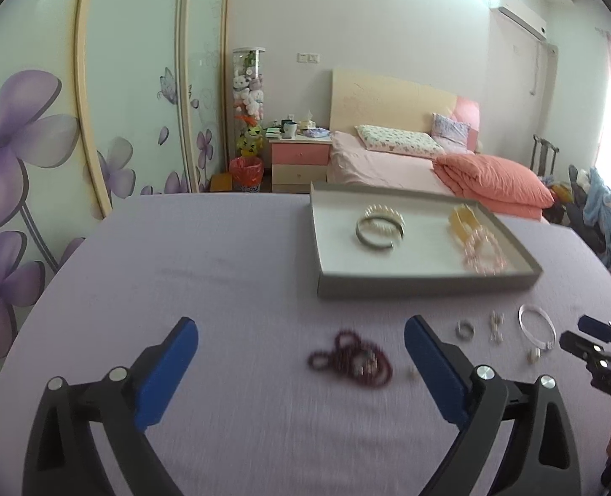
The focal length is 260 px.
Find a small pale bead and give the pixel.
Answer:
(412,374)

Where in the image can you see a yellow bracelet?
[462, 221]

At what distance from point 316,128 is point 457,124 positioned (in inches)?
51.45

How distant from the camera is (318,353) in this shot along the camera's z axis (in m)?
0.20

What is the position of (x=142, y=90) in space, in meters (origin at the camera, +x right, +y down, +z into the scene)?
(-0.658, -0.642, 0.747)

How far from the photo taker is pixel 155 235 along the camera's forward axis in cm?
32.1

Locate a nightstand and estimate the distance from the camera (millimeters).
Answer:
[298,160], 1897 millimeters

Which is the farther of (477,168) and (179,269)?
(477,168)

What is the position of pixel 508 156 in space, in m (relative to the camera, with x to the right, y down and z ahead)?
(2.368, -1.062, 2.179)

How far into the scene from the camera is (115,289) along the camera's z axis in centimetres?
23.7

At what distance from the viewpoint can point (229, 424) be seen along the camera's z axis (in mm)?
148

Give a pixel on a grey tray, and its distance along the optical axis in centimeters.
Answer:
(425, 289), 24.5 centimeters

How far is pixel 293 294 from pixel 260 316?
0.04 metres

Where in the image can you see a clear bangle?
[536,326]

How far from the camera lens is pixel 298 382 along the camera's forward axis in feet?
0.60

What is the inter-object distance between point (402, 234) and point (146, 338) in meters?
0.33

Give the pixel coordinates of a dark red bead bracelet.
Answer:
(351, 360)

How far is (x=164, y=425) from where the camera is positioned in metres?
0.14

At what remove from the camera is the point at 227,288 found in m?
0.26

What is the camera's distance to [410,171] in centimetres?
146.9

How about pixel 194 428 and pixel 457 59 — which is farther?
pixel 457 59

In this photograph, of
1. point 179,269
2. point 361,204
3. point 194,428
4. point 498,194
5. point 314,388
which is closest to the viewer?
point 194,428

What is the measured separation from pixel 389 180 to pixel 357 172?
7.40 inches
